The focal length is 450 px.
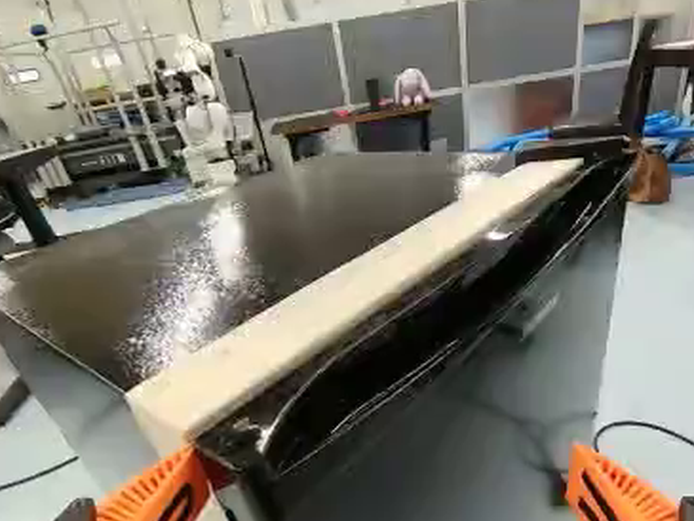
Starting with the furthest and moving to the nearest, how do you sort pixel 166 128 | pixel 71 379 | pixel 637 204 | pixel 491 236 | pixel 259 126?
pixel 166 128 → pixel 259 126 → pixel 637 204 → pixel 491 236 → pixel 71 379

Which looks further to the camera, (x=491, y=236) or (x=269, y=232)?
(x=269, y=232)

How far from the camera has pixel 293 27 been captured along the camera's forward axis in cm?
324.3

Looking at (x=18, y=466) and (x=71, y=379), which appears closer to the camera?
(x=71, y=379)

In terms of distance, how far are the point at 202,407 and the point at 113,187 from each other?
6166 mm

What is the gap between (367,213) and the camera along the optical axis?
1.255 feet

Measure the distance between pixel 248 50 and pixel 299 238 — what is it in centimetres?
315.1

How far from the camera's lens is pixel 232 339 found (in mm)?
221

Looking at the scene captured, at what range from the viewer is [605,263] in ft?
1.37

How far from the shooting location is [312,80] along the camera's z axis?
336.6 centimetres

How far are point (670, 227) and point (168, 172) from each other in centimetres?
511.8

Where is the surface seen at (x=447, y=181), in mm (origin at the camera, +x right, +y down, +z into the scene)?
(95, -70, 440)

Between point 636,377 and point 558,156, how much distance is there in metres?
1.15

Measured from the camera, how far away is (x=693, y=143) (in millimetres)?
3119

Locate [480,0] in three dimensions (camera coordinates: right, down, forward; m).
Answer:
(0.913, -1.708, 3.394)

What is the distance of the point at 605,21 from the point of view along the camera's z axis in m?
3.46

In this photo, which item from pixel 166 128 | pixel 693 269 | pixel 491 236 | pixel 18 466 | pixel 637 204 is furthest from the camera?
pixel 166 128

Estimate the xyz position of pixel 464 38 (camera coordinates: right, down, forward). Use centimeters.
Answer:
(83.5, -150.0, 346.3)

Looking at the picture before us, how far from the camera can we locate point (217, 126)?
2873mm

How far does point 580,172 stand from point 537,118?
3.65m

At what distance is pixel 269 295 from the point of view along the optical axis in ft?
0.87

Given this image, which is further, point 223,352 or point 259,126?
point 259,126
